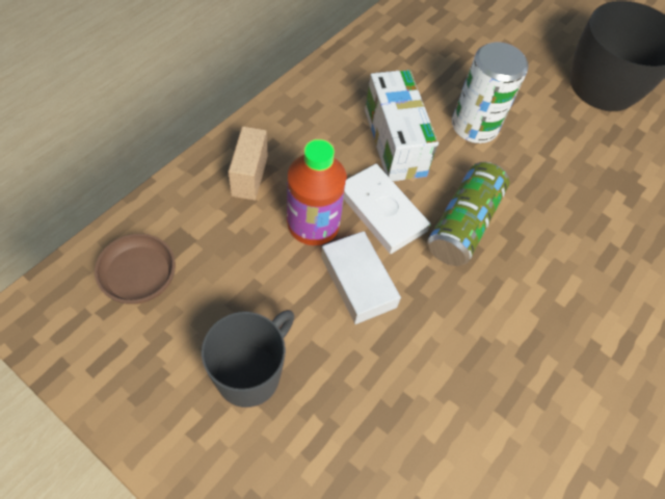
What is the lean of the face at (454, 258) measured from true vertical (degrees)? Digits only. 0
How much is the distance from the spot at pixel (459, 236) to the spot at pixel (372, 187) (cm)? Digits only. 13.3
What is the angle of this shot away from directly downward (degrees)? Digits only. 30
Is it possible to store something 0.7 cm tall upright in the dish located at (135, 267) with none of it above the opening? Yes.
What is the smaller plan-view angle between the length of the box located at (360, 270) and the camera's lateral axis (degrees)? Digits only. 65
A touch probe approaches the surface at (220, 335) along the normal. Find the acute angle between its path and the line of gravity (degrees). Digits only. 86
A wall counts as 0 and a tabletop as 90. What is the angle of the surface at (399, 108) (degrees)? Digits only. 90
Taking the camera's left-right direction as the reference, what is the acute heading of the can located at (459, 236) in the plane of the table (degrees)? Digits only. 60
